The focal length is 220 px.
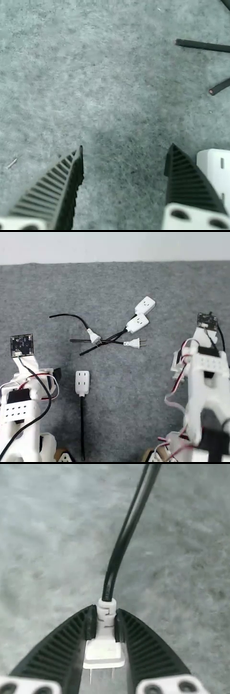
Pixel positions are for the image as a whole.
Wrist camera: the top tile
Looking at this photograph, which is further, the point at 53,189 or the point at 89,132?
the point at 89,132

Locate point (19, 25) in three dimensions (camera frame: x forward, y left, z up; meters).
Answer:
(0.151, 0.068, 0.063)

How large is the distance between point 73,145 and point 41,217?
71 mm

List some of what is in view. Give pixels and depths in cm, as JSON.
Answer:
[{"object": "white outlet socket", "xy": [226, 184], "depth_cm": 13.2}]

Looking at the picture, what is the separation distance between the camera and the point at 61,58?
0.499 feet

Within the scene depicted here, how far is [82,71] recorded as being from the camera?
5.97 inches

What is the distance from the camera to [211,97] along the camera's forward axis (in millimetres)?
154

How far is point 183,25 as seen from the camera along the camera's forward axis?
0.511 feet

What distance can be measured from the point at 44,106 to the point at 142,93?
6.8 centimetres

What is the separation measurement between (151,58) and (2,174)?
127 mm

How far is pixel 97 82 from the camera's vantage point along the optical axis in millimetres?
151

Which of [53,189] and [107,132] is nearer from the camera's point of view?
[53,189]

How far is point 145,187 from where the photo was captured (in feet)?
0.481

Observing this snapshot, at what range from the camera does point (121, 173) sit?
0.479ft

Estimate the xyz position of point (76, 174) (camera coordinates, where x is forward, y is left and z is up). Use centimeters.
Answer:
(10.7, 1.9, -2.9)

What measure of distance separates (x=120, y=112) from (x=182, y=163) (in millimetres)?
57

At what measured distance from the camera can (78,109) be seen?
5.84 inches
